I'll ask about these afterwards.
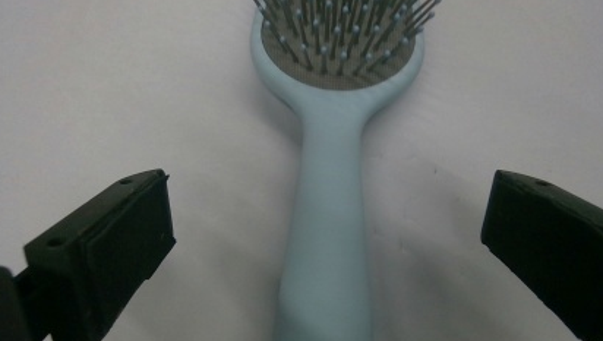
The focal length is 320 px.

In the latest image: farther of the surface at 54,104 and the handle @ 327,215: the surface at 54,104
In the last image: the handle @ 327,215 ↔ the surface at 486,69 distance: 107 mm
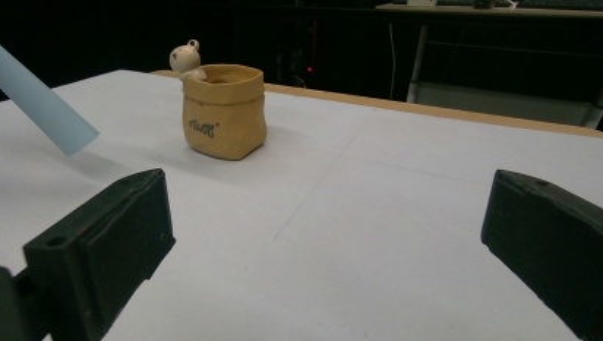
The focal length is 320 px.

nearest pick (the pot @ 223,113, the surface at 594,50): the pot @ 223,113
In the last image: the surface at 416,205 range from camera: 249 mm
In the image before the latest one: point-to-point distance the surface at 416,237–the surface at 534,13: 133 mm
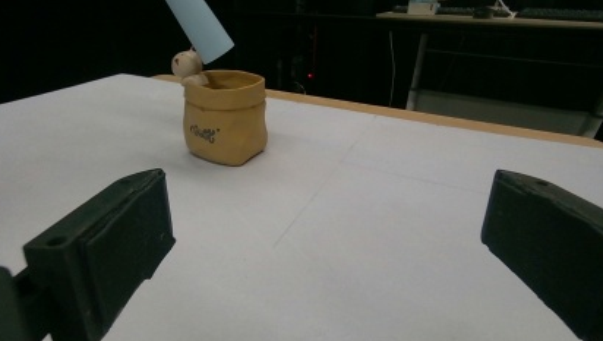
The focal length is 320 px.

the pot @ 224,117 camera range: 285 mm
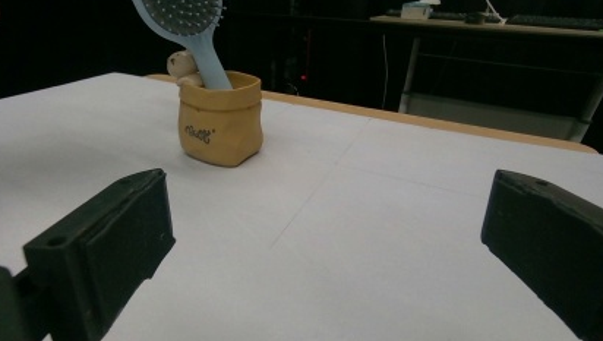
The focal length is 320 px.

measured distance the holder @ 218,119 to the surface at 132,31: 1322 mm
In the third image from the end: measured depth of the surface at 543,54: 1356 mm
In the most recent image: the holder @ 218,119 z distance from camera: 284 mm
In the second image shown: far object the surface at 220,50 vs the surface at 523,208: the surface at 220,50
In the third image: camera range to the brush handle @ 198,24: 253 mm
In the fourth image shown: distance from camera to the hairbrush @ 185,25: 256 mm
